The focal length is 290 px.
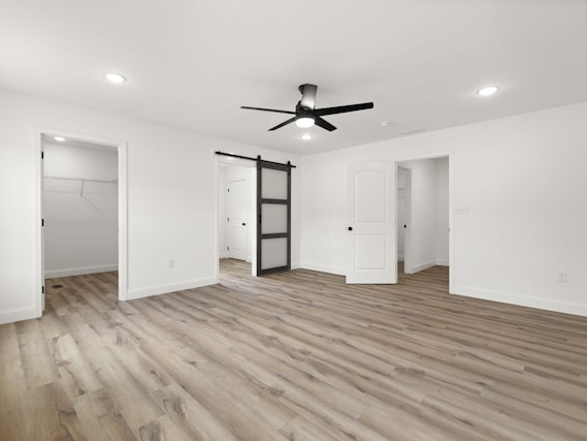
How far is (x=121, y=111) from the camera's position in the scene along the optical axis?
3.71m

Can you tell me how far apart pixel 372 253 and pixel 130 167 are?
13.6 ft

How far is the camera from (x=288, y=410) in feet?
5.82

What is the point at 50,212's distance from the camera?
5.32m

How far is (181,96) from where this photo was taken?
3.27 meters

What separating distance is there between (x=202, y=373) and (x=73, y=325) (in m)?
1.91

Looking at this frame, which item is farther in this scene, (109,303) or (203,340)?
(109,303)

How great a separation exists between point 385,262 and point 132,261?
4100 millimetres

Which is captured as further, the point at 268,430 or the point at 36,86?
the point at 36,86

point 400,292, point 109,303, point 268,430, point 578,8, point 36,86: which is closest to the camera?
point 268,430

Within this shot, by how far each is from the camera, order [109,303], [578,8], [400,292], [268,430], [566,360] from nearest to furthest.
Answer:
[268,430], [578,8], [566,360], [109,303], [400,292]

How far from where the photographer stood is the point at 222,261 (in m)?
7.46

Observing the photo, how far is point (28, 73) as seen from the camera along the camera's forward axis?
2.70 meters

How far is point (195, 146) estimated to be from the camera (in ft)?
15.4

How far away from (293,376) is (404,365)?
92 cm

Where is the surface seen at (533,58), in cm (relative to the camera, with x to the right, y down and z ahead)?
(208, -141, 257)

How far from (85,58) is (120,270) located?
8.71 feet

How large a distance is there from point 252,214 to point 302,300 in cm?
359

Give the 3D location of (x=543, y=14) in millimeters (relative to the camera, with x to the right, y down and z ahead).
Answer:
(1697, -1399, 2018)

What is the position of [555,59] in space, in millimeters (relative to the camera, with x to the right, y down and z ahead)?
(2282, -1405, 2591)

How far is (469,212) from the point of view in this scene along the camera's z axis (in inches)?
174

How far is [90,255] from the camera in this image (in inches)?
227

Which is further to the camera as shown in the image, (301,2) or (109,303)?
(109,303)
